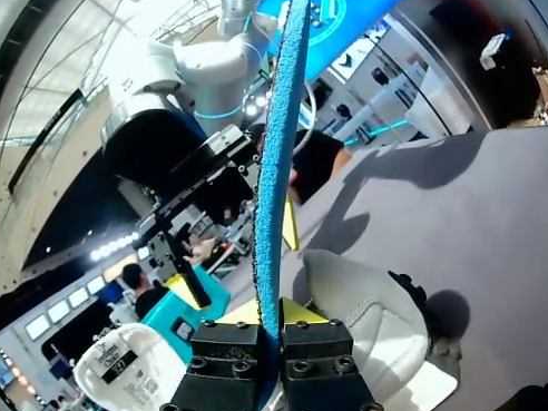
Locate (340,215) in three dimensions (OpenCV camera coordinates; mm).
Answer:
(146, 22, 507)

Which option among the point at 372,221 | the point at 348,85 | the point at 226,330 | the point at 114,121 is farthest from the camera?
the point at 348,85

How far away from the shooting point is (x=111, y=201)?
5232 mm

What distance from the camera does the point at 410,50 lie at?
2.100 meters

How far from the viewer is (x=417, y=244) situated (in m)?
0.228

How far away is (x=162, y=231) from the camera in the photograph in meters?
0.191

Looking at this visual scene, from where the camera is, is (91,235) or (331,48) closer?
(331,48)

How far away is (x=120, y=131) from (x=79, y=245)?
22.530 feet

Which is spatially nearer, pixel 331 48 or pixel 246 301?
pixel 246 301

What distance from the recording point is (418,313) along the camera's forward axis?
0.096 m

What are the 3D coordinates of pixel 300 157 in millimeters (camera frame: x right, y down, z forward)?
(146, -267, 1293)

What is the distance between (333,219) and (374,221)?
170mm

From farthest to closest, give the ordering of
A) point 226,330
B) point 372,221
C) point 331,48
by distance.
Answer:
point 331,48
point 372,221
point 226,330

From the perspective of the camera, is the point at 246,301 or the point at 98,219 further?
the point at 98,219

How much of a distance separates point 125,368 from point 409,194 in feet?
1.330

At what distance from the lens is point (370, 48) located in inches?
109.27

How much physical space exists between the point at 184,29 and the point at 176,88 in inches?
249.42

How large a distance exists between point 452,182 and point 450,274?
0.150 metres

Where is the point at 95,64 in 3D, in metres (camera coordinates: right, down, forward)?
(-4.509, -3.604, 3.837)

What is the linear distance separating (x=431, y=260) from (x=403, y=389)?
14.3 centimetres

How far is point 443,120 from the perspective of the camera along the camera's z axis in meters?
1.354

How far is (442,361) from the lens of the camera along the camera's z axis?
0.284 ft

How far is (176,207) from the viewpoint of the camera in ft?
0.621
